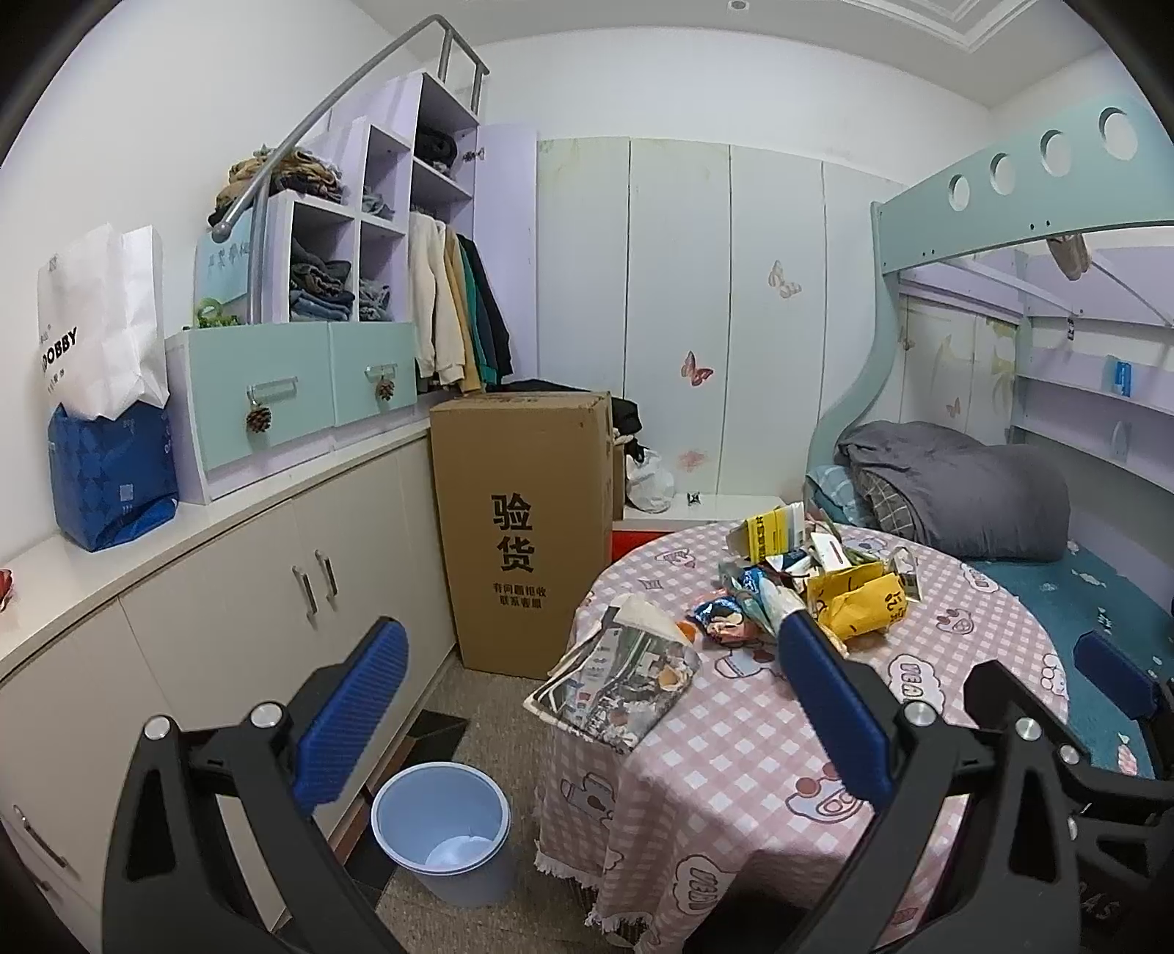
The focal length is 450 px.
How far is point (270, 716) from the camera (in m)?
0.060
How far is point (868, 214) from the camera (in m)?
1.338
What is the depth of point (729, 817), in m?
0.212
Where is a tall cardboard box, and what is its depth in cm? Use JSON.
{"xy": [519, 465], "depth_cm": 110.3}
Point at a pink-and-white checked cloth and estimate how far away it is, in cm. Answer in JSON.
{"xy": [731, 789], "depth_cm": 23.2}
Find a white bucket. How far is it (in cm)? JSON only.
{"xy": [442, 816], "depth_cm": 71.4}
